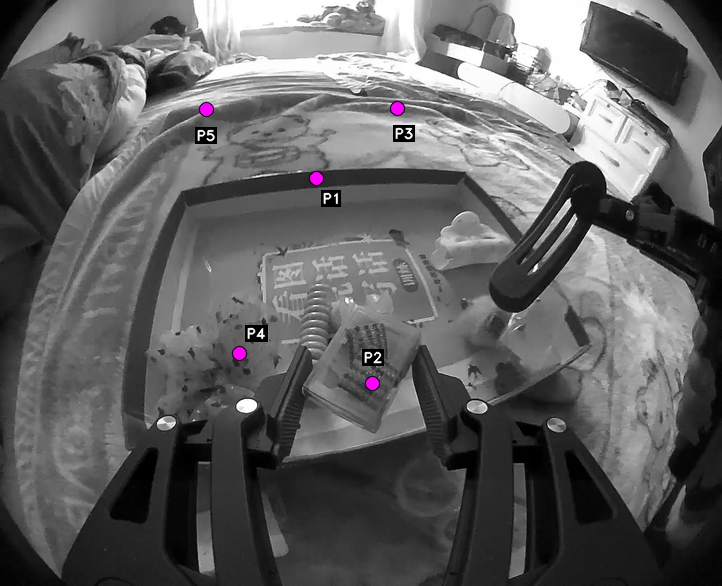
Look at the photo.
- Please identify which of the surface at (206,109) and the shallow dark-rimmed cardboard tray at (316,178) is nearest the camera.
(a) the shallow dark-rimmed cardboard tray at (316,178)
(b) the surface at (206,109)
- a
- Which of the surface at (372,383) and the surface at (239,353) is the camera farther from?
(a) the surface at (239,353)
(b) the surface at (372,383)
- a
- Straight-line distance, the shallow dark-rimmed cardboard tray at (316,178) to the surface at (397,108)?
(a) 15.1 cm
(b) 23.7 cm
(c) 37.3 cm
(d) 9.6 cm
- c
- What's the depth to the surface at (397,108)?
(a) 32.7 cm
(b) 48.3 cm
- b
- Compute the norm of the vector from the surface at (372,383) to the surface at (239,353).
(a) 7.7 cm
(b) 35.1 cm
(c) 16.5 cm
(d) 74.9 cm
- a
